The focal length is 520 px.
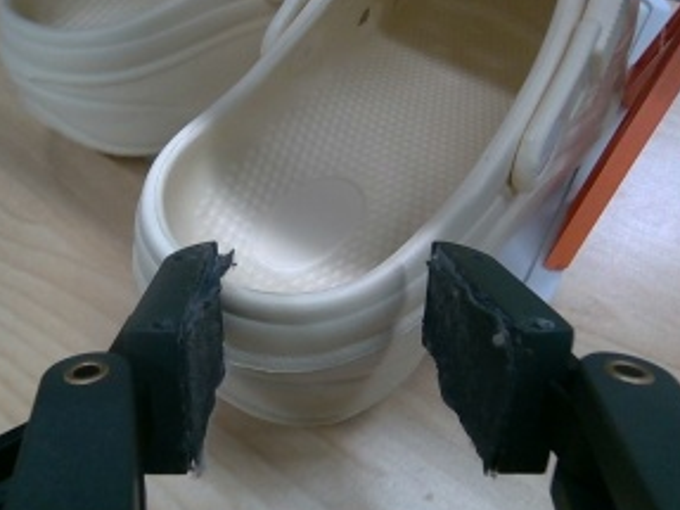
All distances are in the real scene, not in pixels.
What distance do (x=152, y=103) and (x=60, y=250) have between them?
0.214ft

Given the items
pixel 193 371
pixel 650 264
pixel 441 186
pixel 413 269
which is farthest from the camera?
pixel 650 264

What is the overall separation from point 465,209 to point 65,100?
142 millimetres

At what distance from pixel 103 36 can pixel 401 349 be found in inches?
5.29

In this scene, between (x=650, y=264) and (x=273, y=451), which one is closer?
(x=273, y=451)

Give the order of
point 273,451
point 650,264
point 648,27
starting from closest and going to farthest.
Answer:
point 273,451
point 650,264
point 648,27

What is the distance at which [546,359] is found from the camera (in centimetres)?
7.4

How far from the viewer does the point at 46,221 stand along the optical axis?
0.19m

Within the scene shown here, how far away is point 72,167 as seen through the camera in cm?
20.9

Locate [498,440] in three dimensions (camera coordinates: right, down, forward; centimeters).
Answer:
(2.3, 2.7, 7.8)

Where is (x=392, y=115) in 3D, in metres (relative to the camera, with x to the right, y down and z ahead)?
(0.019, -0.053, 0.198)

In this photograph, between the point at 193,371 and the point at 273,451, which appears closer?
the point at 193,371

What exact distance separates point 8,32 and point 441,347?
0.17 m

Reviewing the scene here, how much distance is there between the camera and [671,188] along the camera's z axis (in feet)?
0.77

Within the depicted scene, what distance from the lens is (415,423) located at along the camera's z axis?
0.527ft

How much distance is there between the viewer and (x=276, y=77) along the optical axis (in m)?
0.18

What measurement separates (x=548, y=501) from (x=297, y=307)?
103mm

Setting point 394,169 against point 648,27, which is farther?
point 648,27

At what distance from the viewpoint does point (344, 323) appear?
10.4 cm

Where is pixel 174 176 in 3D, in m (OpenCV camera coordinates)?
(-0.051, -0.024, 0.154)

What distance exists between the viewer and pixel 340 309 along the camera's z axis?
10.2cm

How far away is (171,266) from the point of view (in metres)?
0.09

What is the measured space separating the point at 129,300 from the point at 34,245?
0.154 ft
